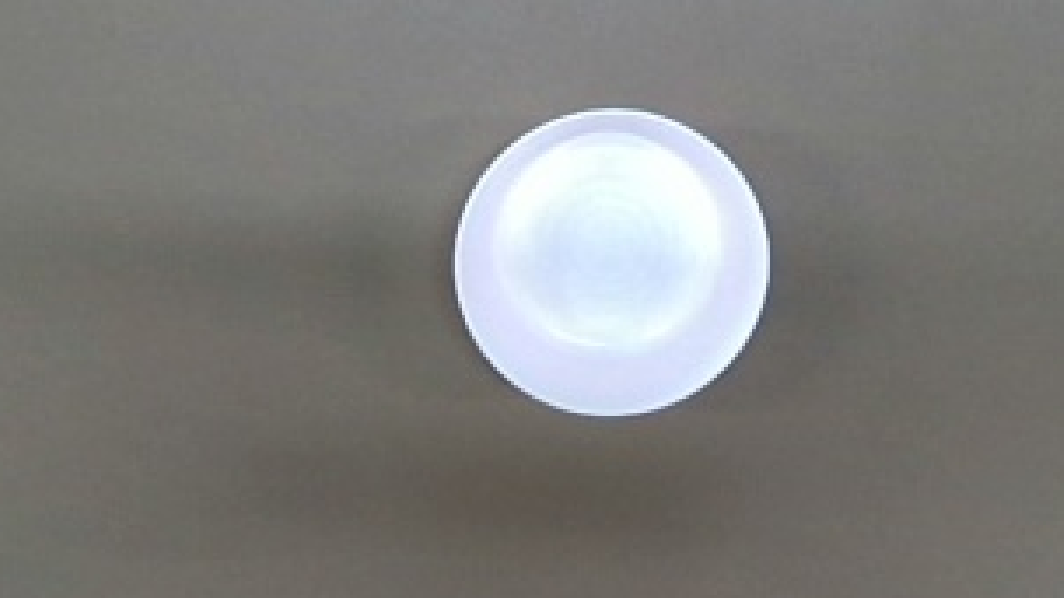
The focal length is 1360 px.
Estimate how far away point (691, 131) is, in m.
0.543
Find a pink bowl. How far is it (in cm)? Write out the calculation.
Pixel: (607, 257)
Edges: (453, 264), (771, 264)
Apparent size = 771 − 453 = 318 px
Real size ≈ 12.8 cm
Depth = focal length × real size ÷ apparent size = 1360 × 12.8 ÷ 318 = 54.7 cm
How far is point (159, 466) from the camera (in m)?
0.587
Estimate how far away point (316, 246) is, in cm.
56.2
